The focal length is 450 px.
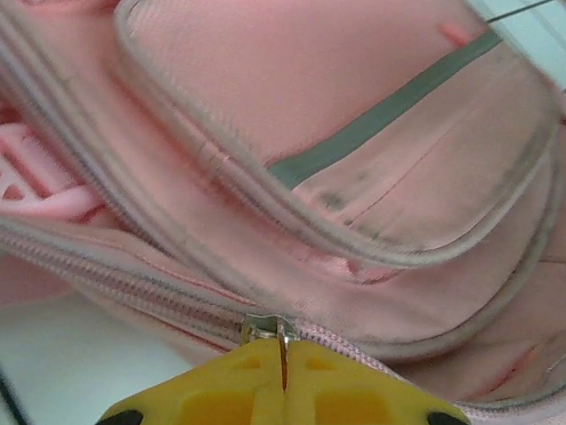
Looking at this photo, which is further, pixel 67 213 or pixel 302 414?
pixel 67 213

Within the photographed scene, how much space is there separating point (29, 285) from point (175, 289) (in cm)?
8.6

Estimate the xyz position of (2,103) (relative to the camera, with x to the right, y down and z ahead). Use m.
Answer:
(-0.088, -0.034, 0.138)

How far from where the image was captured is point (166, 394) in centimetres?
6.9

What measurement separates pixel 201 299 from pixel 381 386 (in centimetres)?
4.9

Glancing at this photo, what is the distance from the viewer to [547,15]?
0.526m

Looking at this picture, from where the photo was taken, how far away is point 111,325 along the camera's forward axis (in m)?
0.170

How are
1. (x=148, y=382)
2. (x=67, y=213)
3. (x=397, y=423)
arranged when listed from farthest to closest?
(x=148, y=382), (x=67, y=213), (x=397, y=423)

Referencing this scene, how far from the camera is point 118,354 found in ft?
0.546

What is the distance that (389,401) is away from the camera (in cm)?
6.9

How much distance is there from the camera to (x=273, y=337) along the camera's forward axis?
0.317 feet

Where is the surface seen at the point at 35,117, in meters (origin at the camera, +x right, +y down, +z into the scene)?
(-0.075, -0.029, 0.134)

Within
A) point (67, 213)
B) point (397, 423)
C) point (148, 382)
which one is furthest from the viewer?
point (148, 382)

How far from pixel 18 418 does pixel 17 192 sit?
7.6 cm

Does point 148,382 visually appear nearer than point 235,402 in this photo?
No

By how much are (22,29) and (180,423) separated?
0.133 m

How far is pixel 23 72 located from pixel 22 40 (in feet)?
0.038

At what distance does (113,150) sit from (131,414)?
0.091 meters

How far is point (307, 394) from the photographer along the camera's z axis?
0.230 feet

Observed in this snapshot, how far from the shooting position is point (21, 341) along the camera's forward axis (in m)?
0.154

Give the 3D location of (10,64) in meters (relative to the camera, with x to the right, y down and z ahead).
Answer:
(-0.083, -0.045, 0.133)

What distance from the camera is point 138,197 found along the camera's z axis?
0.437 ft
